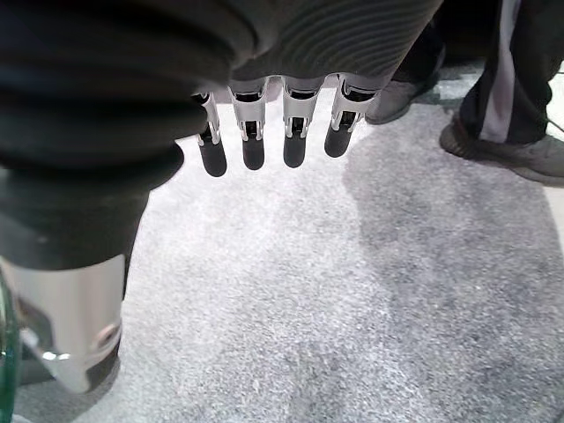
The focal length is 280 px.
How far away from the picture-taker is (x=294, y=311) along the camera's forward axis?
1.770ft

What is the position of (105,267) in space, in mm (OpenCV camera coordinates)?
(-36, 8, 60)

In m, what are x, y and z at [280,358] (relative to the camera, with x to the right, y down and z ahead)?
(0.020, 0.230, 0.497)

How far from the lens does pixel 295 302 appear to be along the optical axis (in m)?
0.549

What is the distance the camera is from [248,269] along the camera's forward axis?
607mm

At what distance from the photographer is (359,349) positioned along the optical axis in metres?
0.486

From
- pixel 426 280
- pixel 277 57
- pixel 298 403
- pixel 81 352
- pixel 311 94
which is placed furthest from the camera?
pixel 426 280

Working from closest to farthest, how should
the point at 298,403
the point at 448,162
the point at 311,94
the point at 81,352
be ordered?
1. the point at 81,352
2. the point at 311,94
3. the point at 298,403
4. the point at 448,162

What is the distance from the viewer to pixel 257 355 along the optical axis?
0.504m

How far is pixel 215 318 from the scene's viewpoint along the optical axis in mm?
555

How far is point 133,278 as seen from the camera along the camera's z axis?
2.107 ft

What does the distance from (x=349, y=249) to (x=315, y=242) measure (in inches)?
2.87

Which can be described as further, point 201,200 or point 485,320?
point 201,200

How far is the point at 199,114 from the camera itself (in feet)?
0.210

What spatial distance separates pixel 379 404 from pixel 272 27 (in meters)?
0.521

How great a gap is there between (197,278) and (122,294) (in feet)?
1.842

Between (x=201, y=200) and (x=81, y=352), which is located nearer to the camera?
(x=81, y=352)

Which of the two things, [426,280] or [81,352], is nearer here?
[81,352]

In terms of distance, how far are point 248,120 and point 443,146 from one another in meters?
0.749

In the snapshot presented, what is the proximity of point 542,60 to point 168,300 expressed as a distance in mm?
850

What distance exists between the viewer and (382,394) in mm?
445

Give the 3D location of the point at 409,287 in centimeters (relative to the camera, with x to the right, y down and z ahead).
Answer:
(26.7, 11.2, 53.3)

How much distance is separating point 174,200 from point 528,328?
793 millimetres
